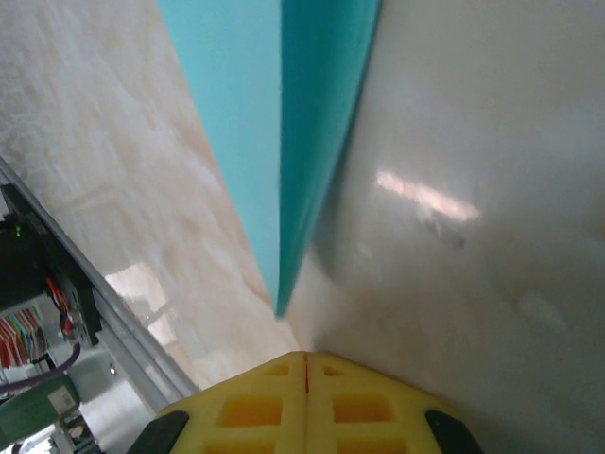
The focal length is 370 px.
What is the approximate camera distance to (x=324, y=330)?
88 millimetres

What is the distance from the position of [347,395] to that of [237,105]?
5.8 cm

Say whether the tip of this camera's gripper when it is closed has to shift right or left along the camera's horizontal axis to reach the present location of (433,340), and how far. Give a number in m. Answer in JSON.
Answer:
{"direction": "right", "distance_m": 0.023}

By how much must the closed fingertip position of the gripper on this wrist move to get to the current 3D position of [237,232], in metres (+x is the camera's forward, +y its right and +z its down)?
(0.007, -0.018, -0.035)

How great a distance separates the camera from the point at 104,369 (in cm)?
32.7

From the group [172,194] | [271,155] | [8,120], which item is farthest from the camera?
[8,120]

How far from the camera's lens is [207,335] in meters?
0.139

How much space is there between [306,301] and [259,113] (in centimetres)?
4.5

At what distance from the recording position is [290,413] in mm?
63

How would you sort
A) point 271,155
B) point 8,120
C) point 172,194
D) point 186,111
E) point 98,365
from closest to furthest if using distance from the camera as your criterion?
point 271,155
point 186,111
point 172,194
point 8,120
point 98,365

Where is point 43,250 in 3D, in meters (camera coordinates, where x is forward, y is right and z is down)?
(0.296, -0.208, 0.015)

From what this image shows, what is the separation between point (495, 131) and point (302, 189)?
31 millimetres

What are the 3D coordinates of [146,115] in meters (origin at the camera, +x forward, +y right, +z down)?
(0.114, -0.048, -0.036)

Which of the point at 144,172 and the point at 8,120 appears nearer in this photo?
the point at 144,172

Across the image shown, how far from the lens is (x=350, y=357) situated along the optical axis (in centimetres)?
8.5

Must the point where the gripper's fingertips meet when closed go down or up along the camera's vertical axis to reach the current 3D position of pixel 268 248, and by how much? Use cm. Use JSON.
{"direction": "up", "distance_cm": 3.2}

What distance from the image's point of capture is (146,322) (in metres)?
0.192

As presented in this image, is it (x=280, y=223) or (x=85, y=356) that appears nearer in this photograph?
(x=280, y=223)

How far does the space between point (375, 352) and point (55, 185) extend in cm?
23.9

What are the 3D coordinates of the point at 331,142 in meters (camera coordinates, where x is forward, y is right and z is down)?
(0.062, 0.005, -0.015)

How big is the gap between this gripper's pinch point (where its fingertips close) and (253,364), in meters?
0.032

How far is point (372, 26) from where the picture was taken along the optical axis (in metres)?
0.054

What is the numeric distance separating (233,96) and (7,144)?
338mm

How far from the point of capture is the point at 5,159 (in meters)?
0.342

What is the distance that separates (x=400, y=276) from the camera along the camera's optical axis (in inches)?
2.63

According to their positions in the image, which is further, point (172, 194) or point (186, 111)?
point (172, 194)

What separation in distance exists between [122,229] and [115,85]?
0.068 meters
